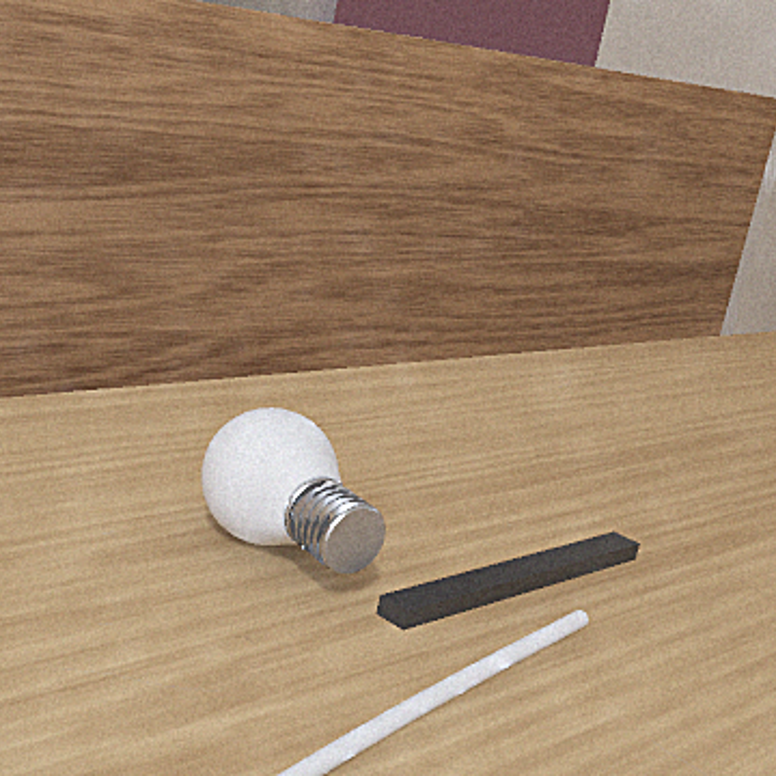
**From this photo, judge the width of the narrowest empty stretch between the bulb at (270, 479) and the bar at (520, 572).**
10 mm

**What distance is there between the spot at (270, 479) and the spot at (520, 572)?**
102 mm

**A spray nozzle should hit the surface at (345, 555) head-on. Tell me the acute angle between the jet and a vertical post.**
90 degrees

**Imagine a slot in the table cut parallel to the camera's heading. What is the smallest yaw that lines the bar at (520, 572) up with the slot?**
40 degrees

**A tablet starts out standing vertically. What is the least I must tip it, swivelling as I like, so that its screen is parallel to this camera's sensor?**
16 degrees

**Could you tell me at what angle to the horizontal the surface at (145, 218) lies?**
90 degrees

